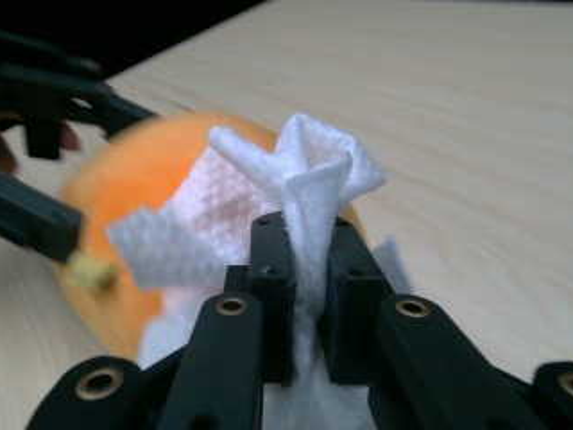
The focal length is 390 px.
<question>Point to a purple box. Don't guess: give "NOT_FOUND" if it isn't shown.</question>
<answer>NOT_FOUND</answer>
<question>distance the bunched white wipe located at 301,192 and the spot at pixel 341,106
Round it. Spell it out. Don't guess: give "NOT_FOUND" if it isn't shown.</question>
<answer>Twenty-seven centimetres.</answer>
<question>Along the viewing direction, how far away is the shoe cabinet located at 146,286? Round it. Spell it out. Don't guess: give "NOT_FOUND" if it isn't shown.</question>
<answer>NOT_FOUND</answer>
